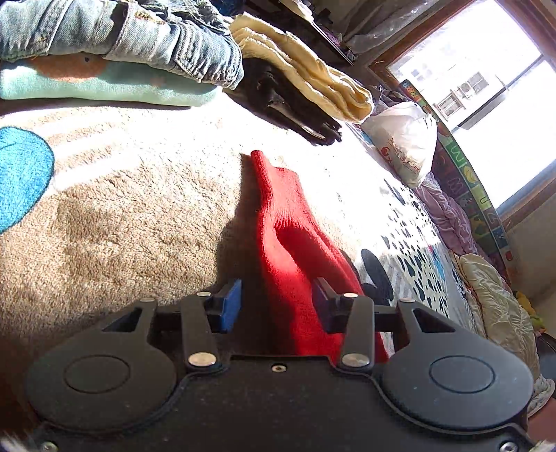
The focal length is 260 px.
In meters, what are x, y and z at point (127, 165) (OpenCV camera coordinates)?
(-0.100, -0.038, 0.145)

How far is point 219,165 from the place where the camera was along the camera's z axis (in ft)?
0.69

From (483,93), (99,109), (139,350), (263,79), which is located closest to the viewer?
(139,350)

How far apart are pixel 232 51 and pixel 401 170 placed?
1.00m

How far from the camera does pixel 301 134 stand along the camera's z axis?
40.9 cm

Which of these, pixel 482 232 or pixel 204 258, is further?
pixel 482 232

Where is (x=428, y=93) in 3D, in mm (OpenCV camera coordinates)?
(1064, -934, 1450)

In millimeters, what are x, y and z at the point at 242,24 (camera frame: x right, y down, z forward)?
(-52, -274, 276)

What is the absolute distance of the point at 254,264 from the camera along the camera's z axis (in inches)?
6.99

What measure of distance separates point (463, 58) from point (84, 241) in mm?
2179

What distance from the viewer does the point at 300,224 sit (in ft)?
0.71

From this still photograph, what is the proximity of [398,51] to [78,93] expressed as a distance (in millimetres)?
1982

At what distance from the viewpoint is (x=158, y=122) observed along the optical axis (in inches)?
7.30

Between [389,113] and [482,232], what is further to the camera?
[482,232]

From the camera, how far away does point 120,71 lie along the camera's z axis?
0.13m

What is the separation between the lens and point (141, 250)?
0.415 feet

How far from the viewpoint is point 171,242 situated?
14.2 cm

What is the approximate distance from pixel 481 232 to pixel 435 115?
878 mm

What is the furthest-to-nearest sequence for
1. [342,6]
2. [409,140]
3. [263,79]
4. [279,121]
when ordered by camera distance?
1. [342,6]
2. [409,140]
3. [279,121]
4. [263,79]

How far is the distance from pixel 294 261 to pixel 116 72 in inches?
7.68

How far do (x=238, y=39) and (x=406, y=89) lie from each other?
160.3cm

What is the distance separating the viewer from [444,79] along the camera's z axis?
4.455 feet

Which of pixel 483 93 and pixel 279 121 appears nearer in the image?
pixel 279 121
